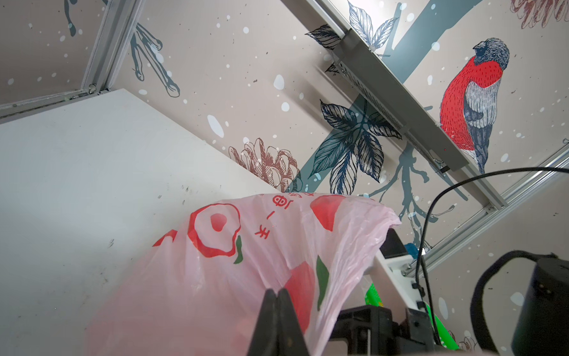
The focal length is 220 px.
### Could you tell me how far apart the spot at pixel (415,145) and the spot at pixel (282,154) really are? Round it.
34 cm

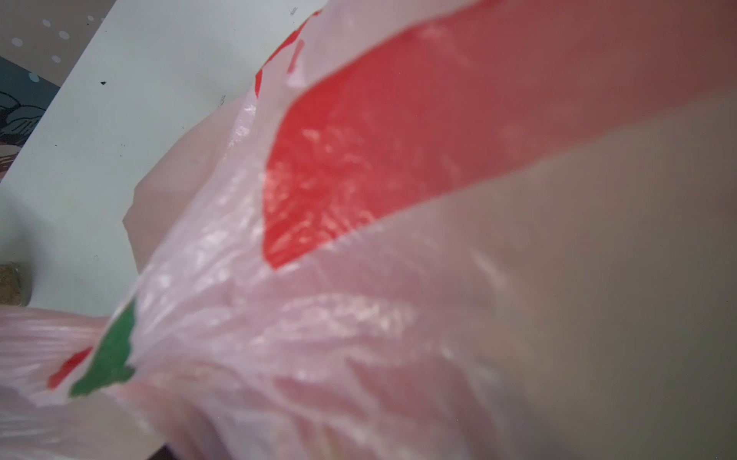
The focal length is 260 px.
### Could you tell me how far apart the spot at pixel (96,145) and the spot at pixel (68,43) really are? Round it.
17 cm

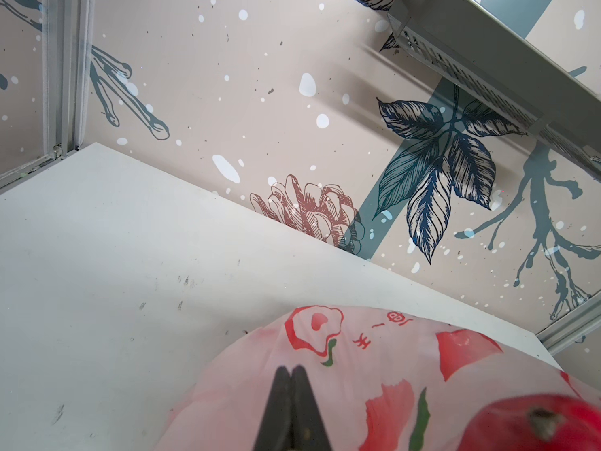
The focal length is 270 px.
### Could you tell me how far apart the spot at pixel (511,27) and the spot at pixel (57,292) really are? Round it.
69 cm

